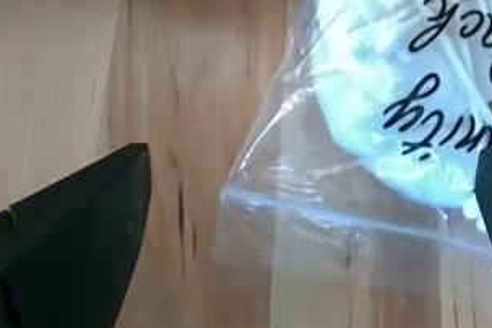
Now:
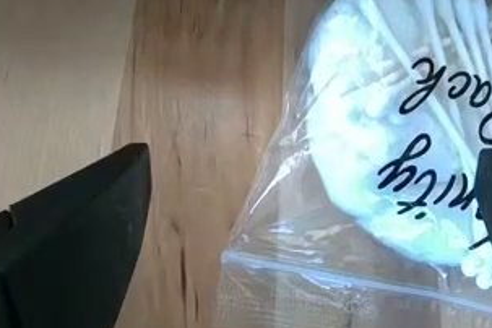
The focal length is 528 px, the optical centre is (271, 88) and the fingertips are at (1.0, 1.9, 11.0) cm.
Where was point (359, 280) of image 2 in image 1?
[359, 220]
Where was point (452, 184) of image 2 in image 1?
[459, 125]
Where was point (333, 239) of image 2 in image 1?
[334, 178]
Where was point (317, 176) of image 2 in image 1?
[320, 114]
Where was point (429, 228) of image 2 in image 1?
[433, 169]
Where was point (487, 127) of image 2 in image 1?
out of view
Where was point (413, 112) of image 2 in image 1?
[422, 51]
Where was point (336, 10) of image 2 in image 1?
out of view
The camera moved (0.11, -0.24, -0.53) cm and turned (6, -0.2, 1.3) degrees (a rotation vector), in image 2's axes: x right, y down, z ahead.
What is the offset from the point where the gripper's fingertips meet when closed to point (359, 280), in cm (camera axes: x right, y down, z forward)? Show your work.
Same point in image 1: (359, 220)
Lens distortion: small
Corrected for the turn = (359, 220) rotated by (-6, 0.2, -1.3) degrees = (367, 278)
Disparity in x = 367 - 359 = 8 px, too small to triangulate
Estimated depth ~ 12.5 cm
Right of the camera = (x - centre x) * depth / focal length = (359 - 271) * 12.5 / 528 = 2.1 cm
Down from the camera = (y - centre y) * depth / focal length = (280 - 88) * 12.5 / 528 = 4.5 cm
Offset = (right, down, depth) - fingertips = (2.1, 4.5, 12.5) - (1.0, 1.9, 11.0) = (1.1, 2.6, 1.5) cm
Between the fingers? no
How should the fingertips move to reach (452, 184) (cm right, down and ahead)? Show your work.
Same point in image 1: (459, 125)
Lens distortion: small
Corrected for the turn = (459, 125) rotated by (-6, 0.2, -1.3) degrees = (465, 177)
Disparity in x = 465 - 452 = 13 px
Pixels from centre = 465 - 271 = 194 px
Depth = (focal length * move right - pixels from centre * move ahead) / disparity = (528 * 0.11 - 194 * (-0.53)) / 13 = (58.08 - (-102.82)) / 13 = 160.9 / 13 = 12.4 cm
Right of the camera = (x - centre x) * depth / focal length = (452 - 271) * 12.4 / 528 = 4.3 cm
Down from the camera = (y - centre y) * depth / focal length = (184 - 88) * 12.4 / 528 = 2.3 cm
Offset = (right, down, depth) - fingertips = (4.3, 2.3, 12.4) - (1.0, 1.9, 11.0) = (3.3, 0.4, 1.4) cm
Between the fingers? maybe
